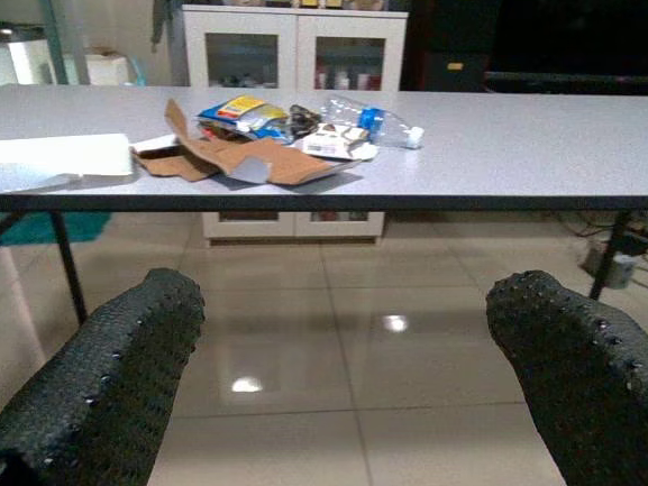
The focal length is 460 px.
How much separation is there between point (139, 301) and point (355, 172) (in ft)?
1.556

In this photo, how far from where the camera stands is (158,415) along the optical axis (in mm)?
78

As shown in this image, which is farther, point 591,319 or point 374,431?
point 374,431

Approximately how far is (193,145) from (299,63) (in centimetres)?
98.6

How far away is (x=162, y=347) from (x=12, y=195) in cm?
46.8

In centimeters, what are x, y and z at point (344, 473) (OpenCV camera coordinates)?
(4.0, 46.6, 91.3)

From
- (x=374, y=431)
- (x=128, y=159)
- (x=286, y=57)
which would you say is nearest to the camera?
(x=128, y=159)

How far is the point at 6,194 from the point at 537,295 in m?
0.510

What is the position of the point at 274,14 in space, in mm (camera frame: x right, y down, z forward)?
(-145, -666, 1324)

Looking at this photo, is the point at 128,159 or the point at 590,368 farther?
the point at 128,159

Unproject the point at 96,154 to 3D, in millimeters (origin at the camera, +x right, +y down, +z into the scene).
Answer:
(-250, -97, 494)

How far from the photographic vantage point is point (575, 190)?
1.726 feet

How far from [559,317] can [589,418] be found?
1.7cm

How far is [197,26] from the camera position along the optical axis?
4.279 feet

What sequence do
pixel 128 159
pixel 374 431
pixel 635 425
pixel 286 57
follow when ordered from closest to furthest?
pixel 635 425, pixel 128 159, pixel 374 431, pixel 286 57

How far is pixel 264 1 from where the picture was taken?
151.1 cm

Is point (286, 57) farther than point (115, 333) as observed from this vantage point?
Yes

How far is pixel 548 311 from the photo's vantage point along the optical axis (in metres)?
0.086

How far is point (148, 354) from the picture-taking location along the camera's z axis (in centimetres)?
7.5

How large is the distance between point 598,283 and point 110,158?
1.288 meters

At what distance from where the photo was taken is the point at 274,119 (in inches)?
24.73

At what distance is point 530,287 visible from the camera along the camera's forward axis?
3.66 inches

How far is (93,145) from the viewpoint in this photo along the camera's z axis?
51.1cm
